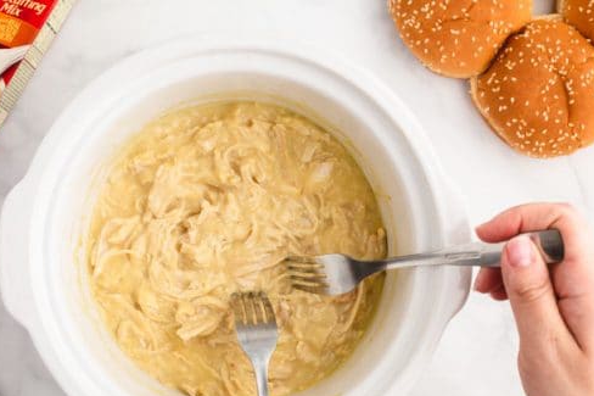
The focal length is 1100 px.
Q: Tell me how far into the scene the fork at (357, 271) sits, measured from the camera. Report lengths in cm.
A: About 77.4 centimetres.
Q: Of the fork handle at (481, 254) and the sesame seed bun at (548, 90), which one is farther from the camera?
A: The sesame seed bun.
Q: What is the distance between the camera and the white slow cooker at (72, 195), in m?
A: About 0.774 metres.
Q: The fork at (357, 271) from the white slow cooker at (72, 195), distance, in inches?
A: About 8.2 inches.
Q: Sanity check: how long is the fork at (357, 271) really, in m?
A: About 0.194 metres.
